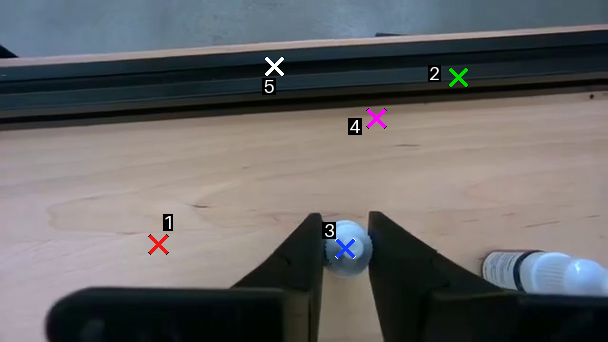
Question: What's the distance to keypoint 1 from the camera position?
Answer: The picture puts keypoint 1 at a depth of 12.8 cm.

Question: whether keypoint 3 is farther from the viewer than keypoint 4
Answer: no

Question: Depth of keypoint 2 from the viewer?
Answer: The z-distance from the camera to keypoint 2 is 13.7 cm.

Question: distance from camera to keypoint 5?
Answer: Keypoint 5 is at a depth of 13.0 cm.

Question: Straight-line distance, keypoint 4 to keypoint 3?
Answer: The real-world distance between keypoint 4 and keypoint 3 is approximately 7.7 cm.

